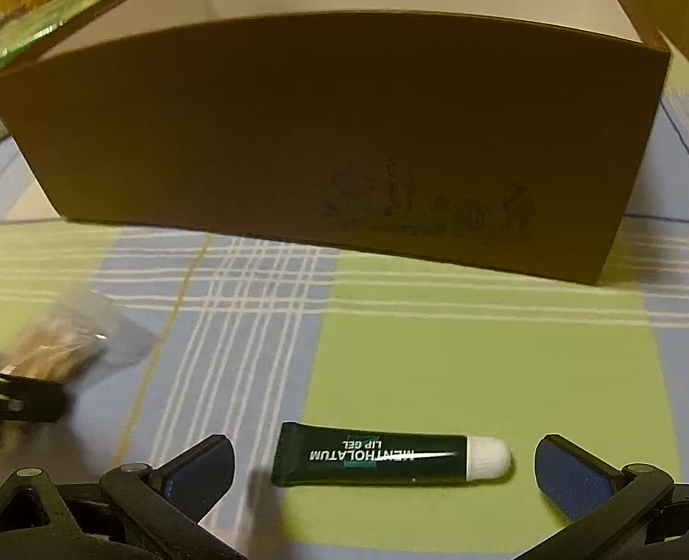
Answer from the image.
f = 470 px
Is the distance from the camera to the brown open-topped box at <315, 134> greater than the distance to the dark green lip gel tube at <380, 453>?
yes
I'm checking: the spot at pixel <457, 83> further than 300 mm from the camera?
no
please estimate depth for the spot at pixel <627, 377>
approx. 168 mm
